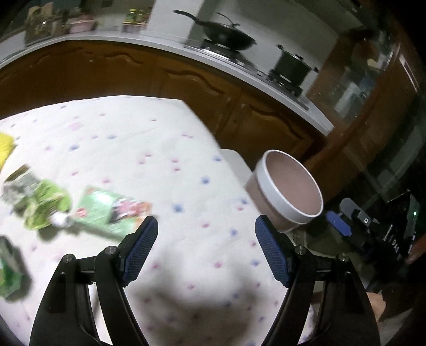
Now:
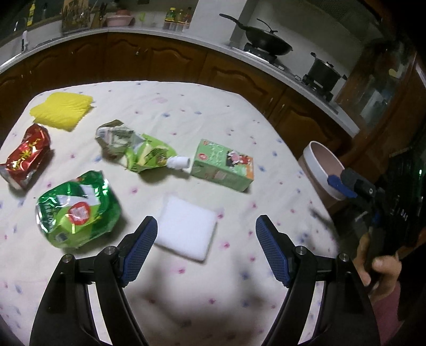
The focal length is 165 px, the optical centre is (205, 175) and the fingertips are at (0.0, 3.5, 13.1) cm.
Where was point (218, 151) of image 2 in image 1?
[103, 201]
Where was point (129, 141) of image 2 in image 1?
[26, 195]
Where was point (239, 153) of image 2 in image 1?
[131, 201]
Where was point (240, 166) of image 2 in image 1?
[127, 221]
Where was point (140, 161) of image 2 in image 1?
[29, 221]
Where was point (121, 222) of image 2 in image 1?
[26, 280]
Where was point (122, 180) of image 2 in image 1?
[25, 237]
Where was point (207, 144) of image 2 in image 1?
[91, 193]
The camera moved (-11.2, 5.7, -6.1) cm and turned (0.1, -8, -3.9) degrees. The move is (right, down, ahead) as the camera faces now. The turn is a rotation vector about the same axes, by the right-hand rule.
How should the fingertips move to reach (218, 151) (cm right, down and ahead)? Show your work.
Match in image 1: (103, 201)
Lens distortion: too large to triangulate
Depth by eye ≈ 23.3 cm
Right of the camera = (x − centre x) × depth ÷ focal length = (218 − 205) × 23.3 ÷ 165 = 1.8 cm
Down from the camera = (y − centre y) × depth ÷ focal length = (151 − 175) × 23.3 ÷ 165 = -3.4 cm
Offset = (right, down, depth) − fingertips = (1.8, -3.4, 23.3) − (0.0, 3.5, 13.1) = (1.8, -6.9, 10.2) cm
Between the fingers? no
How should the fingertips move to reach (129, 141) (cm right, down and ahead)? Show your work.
Match in image 1: (26, 195)
Lens distortion: too large to triangulate
Depth by eye ≈ 20.3 cm
Right of the camera ≈ -10.2 cm
Down from the camera ≈ -4.6 cm
Offset = (right, down, depth) − fingertips = (-10.2, -4.6, 20.3) − (0.0, 3.5, 13.1) = (-10.2, -8.1, 7.2) cm
Between the fingers? no
